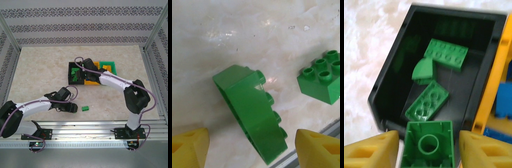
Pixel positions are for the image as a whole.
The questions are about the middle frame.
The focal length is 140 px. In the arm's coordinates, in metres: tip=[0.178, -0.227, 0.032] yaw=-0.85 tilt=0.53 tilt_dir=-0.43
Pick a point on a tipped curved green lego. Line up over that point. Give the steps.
Tipped curved green lego: pixel (246, 101)
Spot straight below the gripper: (252, 135)
Gap right in the image ≈ -0.010 m
Gap up in the image ≈ 0.030 m
Image right, in the arm's axes = (cos(yaw), sin(yaw)) = (cos(-0.85), sin(-0.85)) = (0.660, -0.751)
Image up, in the arm's axes = (-sin(yaw), cos(yaw)) = (0.751, 0.660)
Move = gap right × image right + gap up × image up = -0.010 × (0.660, -0.751) + 0.030 × (0.751, 0.660) = (0.016, 0.027) m
Target = tip + move = (0.178, -0.227) + (0.016, 0.027) = (0.194, -0.200) m
Length of the move = √(0.016² + 0.027²) = 0.031 m
Lined up to begin with (within 0.02 m)? 0.031 ≥ 0.02, so no
